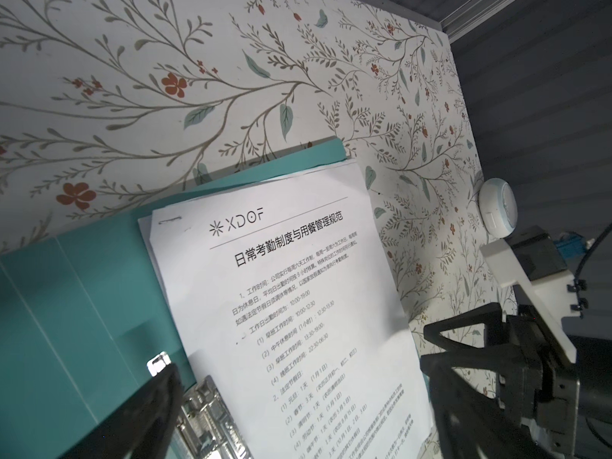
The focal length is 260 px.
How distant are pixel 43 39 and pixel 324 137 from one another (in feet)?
0.662

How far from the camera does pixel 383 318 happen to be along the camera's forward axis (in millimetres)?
278

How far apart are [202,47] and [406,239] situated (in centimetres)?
28.2

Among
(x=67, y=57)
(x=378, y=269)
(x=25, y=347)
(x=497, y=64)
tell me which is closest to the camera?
(x=25, y=347)

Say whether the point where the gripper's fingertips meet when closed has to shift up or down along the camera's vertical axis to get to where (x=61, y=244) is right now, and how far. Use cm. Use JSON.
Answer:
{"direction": "up", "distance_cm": 4.4}

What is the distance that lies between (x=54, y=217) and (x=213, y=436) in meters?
0.145

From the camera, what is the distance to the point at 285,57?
24.0 cm

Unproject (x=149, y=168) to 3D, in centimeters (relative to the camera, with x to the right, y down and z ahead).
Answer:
(-9.7, -3.5, 15.8)

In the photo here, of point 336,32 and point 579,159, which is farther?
point 579,159

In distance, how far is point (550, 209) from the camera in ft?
1.777

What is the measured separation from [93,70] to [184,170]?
0.068 m

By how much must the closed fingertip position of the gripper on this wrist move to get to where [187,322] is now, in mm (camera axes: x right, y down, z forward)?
(-70, 2, 62)

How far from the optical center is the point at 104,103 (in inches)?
5.83

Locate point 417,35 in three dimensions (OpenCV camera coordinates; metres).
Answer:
(0.186, -0.302, 0.431)

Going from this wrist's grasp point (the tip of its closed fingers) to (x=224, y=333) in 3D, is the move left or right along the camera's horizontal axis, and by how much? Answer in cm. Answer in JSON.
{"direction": "left", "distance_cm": 5.3}

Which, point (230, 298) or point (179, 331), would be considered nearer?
point (179, 331)

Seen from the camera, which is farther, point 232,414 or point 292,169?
point 292,169

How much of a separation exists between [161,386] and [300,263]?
0.143 m

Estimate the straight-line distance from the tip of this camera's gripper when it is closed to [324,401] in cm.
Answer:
14.7

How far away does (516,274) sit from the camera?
0.205m

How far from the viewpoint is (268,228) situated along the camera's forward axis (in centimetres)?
20.1

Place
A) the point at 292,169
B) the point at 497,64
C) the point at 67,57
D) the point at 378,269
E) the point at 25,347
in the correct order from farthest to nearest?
the point at 497,64
the point at 378,269
the point at 292,169
the point at 67,57
the point at 25,347

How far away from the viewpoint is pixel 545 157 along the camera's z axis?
0.525 meters

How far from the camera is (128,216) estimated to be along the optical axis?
5.78 inches

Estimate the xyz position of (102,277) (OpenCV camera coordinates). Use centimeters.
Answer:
(-10.8, 2.4, 13.6)

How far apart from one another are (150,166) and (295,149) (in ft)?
0.389

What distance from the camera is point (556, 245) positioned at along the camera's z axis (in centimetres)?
20.0
